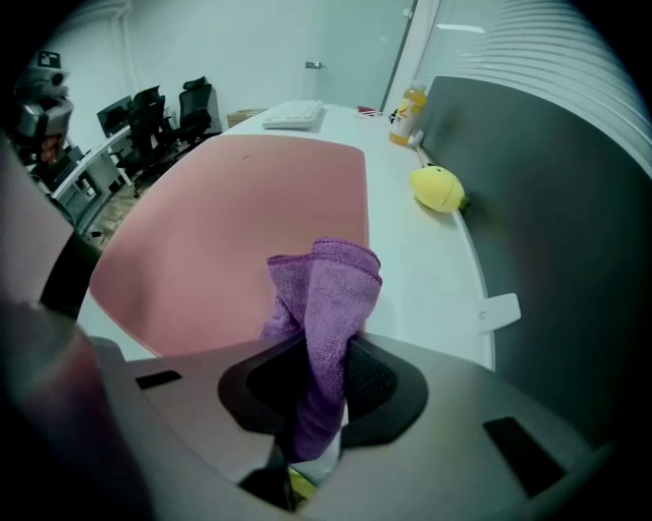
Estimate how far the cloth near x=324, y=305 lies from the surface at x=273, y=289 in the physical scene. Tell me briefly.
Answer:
Around 6.3 centimeters.
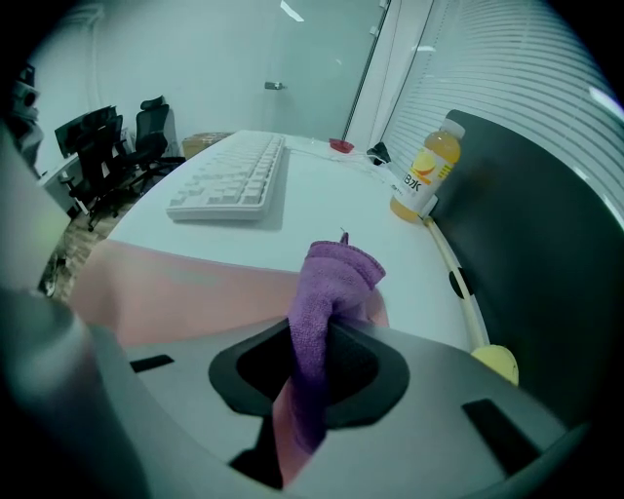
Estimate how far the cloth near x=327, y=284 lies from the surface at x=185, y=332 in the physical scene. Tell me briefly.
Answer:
Around 12.4 centimeters.
